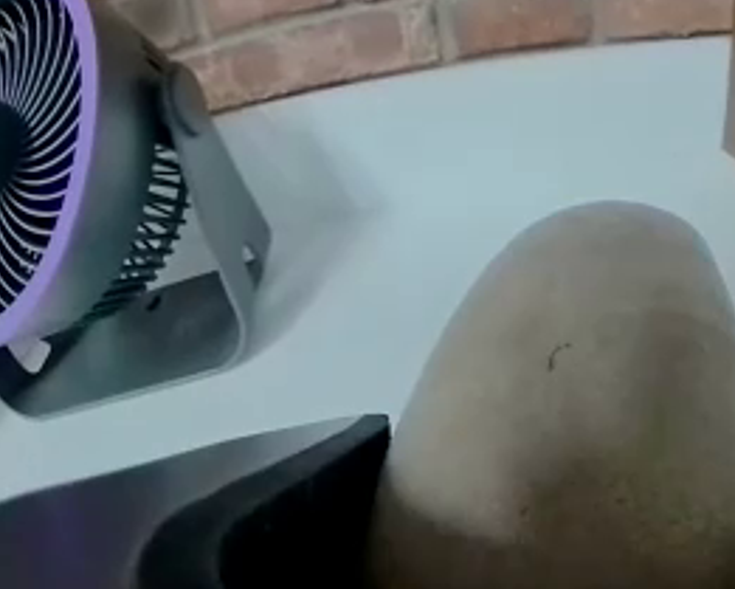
Which sits closer to the camera, point (x=502, y=54) or point (x=536, y=133), in this frame?
Point (x=536, y=133).

Compute the norm of the vector from point (x=437, y=277) to point (x=451, y=187).
8.0 cm.

Could you work out the distance between point (x=336, y=379) and point (x=589, y=187)?
17.5 cm.

Point (x=589, y=187) vs point (x=336, y=379): is the first one nearer the camera?
No.

